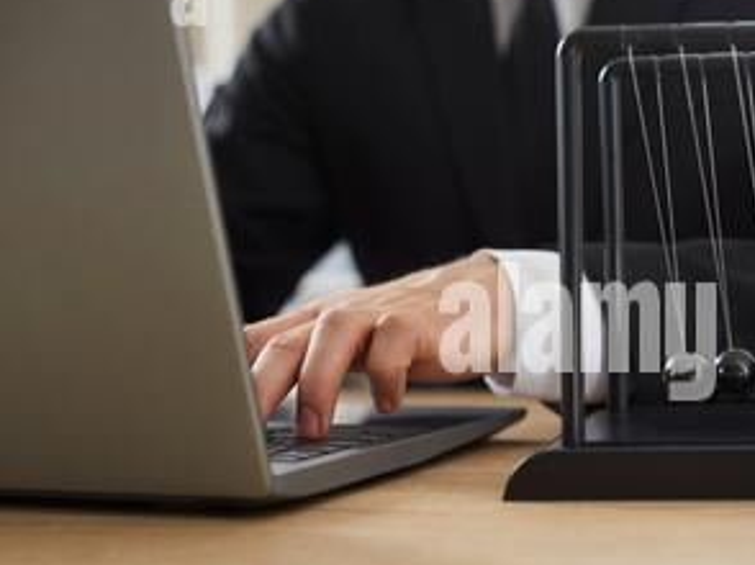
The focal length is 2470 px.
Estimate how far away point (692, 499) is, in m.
0.97
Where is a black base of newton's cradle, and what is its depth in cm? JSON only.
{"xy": [748, 471], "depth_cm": 97.3}
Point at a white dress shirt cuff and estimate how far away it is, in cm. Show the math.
Pixel: (545, 330)
Endpoints: (532, 252), (558, 399)
Span in the image = √((558 - 532)² + (399 - 252)²) = 149 px
Actual span ≈ 7.0 cm
Depth = focal length · actual span / span in the image = 2470 · 7.0 / 149 = 116.0 cm
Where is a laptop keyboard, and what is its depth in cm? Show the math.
Pixel: (332, 445)
Endpoints: (268, 448), (427, 430)
Span in the image = √((427 - 268)² + (448 - 430)²) = 160 px
Actual span ≈ 6.9 cm
Depth = focal length · actual span / span in the image = 2470 · 6.9 / 160 = 106.5 cm
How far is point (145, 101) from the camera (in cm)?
88.4
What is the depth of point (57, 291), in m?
0.92
